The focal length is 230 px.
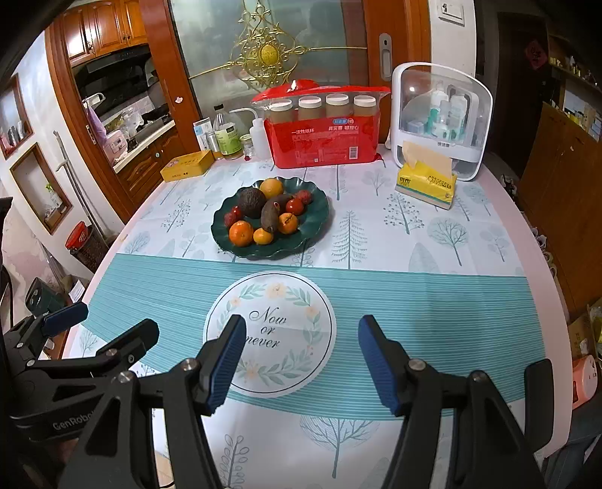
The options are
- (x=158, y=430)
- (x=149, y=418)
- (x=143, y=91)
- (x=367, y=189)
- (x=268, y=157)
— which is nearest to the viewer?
(x=149, y=418)

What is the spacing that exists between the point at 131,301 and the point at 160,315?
104 mm

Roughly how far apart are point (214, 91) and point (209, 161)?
0.26 m

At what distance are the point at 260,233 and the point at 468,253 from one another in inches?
15.57

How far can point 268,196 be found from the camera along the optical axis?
0.47 metres

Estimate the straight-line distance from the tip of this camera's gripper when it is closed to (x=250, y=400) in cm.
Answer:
21.1

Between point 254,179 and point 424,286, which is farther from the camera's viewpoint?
point 254,179

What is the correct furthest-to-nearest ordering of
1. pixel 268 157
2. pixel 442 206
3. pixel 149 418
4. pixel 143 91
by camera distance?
pixel 143 91 > pixel 268 157 > pixel 442 206 > pixel 149 418

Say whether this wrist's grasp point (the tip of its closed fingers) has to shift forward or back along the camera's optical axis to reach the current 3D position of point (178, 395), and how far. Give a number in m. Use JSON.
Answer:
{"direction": "back", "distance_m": 0.068}

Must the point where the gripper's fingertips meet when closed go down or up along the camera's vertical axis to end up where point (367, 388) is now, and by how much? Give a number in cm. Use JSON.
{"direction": "down", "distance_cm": 12.9}

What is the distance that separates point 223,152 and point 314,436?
780 mm

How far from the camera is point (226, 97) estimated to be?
626mm

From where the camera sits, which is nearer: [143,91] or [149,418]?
[149,418]

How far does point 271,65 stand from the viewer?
1.704ft

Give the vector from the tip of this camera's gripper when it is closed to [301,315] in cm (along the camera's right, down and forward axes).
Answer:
(-0.1, 4.7, 20.2)

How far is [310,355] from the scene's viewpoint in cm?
29.1

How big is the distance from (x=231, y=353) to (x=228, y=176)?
0.63m

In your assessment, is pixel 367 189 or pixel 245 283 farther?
pixel 367 189

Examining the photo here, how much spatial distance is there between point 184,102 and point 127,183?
0.90 meters

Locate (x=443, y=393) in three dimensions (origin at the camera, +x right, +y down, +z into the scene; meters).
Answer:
(0.051, 0.049, 0.062)

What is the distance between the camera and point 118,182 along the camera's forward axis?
3.320 feet

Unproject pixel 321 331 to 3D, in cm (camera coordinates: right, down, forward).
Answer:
(2.7, 10.2, 31.2)

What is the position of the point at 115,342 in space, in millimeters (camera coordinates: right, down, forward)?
(-103, 46, 90)

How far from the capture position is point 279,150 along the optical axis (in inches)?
21.44

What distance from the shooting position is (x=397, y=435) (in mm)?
204

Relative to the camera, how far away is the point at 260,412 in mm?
247

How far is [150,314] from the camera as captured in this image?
35.8 cm
